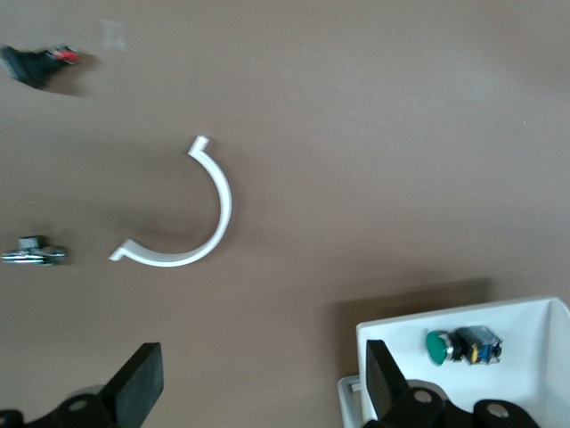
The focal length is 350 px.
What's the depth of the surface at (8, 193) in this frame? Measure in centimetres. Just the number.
42.4

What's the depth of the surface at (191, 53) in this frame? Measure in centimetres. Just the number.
39.7

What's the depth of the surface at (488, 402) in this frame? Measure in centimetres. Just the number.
9.9

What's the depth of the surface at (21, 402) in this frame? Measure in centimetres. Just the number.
50.5

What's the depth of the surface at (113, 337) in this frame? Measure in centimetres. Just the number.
48.7

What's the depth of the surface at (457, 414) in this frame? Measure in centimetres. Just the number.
10.2

